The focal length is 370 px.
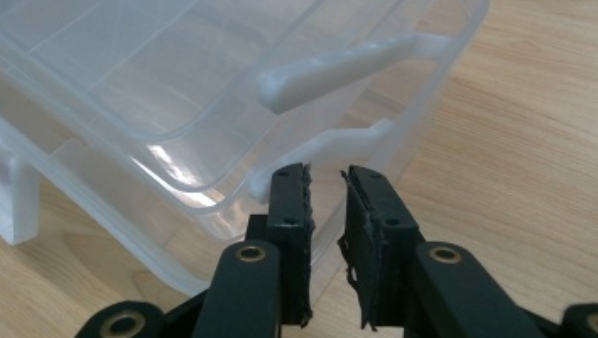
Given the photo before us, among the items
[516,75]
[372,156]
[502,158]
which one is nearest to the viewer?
[372,156]

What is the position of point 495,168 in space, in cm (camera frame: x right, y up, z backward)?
(12.3, 0.0, -23.1)

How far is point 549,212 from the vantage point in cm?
21.4

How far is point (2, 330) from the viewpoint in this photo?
0.197m

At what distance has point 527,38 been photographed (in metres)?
0.290

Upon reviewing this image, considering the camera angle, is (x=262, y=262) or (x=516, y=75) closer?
(x=262, y=262)

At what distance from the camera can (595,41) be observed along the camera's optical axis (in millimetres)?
283

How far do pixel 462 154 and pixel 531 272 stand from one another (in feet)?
0.260

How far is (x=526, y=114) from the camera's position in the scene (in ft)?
0.825

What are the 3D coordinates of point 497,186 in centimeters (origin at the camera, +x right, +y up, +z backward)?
(12.1, -1.1, -22.4)

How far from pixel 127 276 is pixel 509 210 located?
0.740 feet

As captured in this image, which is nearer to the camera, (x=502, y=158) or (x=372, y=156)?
(x=372, y=156)

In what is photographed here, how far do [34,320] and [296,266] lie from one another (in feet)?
0.652

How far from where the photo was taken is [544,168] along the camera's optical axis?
0.751ft

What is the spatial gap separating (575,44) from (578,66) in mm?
24

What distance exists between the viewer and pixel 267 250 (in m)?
0.073

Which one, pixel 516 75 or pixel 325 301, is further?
pixel 516 75

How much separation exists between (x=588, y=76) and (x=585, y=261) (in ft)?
0.472

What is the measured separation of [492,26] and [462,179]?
153mm

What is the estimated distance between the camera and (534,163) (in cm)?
23.1

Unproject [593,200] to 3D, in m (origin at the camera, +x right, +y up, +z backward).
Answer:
(0.172, -0.018, -0.216)

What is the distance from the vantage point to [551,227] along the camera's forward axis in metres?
0.209

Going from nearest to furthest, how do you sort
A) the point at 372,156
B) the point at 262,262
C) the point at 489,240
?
the point at 262,262 → the point at 372,156 → the point at 489,240
